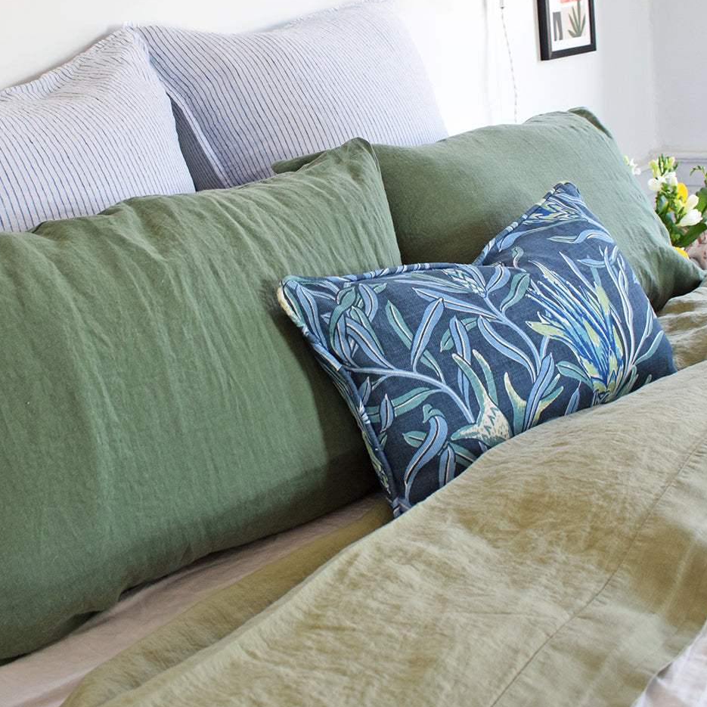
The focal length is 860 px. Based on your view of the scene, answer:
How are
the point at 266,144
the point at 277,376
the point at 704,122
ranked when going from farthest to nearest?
the point at 704,122, the point at 266,144, the point at 277,376

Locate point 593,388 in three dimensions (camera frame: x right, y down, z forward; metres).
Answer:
(0.27, 0.04, 0.96)

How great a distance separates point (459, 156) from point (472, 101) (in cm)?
98

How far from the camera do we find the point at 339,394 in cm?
92

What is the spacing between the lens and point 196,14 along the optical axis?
152cm

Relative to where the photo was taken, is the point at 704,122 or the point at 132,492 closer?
the point at 132,492

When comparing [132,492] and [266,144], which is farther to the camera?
[266,144]

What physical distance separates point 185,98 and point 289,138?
17 centimetres

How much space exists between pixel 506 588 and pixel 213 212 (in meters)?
0.53

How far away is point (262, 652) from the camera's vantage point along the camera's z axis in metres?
0.58

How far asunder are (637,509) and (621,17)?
245 centimetres

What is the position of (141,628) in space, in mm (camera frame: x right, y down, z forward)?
(-198, 256, 797)

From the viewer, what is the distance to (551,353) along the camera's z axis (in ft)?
3.05

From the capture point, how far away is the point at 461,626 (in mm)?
569

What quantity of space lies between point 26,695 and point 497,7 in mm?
2008

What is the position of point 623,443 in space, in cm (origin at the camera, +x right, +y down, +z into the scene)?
(23, 8, 74)

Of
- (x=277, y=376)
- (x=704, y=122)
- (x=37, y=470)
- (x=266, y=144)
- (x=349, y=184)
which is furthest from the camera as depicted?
(x=704, y=122)

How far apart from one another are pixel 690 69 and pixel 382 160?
2.00 metres

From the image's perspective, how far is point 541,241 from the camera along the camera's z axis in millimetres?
1065

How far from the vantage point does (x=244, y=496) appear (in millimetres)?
832

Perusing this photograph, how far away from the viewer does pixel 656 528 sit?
0.65m

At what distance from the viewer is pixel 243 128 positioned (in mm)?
1359

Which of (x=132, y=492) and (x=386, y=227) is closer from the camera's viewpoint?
(x=132, y=492)
